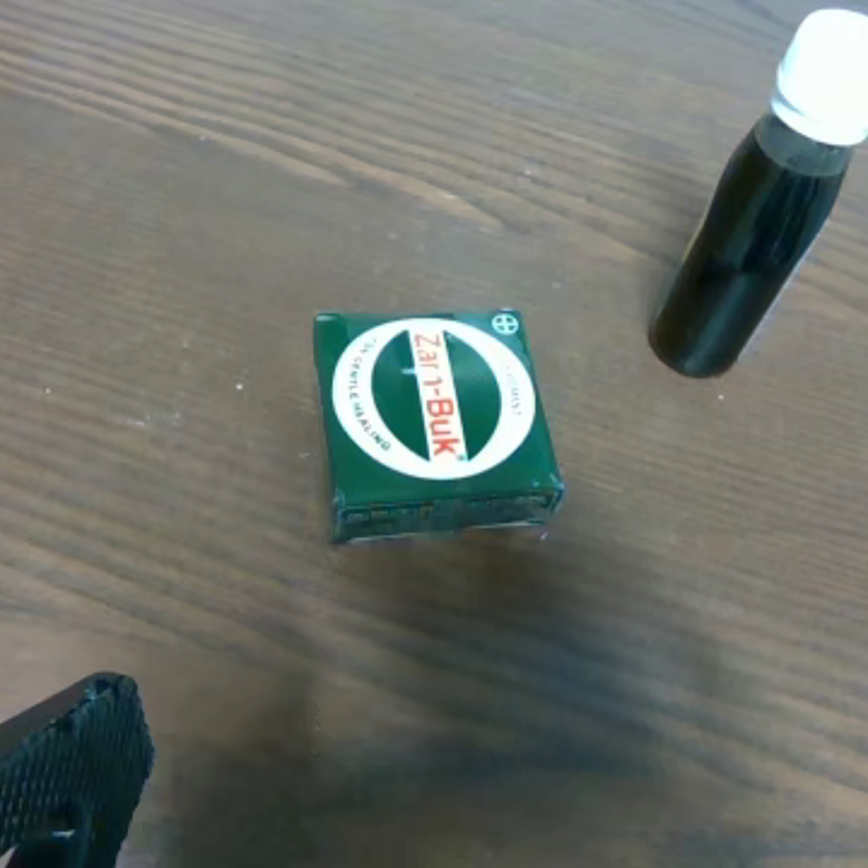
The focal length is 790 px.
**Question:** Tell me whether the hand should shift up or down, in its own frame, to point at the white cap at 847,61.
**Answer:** Up.

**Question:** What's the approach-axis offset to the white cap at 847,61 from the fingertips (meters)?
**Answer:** 0.145 meters.

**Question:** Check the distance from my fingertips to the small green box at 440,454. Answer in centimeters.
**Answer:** 11.6 centimeters.

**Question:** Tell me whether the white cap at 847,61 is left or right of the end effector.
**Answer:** Right.

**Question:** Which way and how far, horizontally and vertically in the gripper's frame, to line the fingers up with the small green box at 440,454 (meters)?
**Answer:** Left: 0.014 meters; down: 0.023 meters.

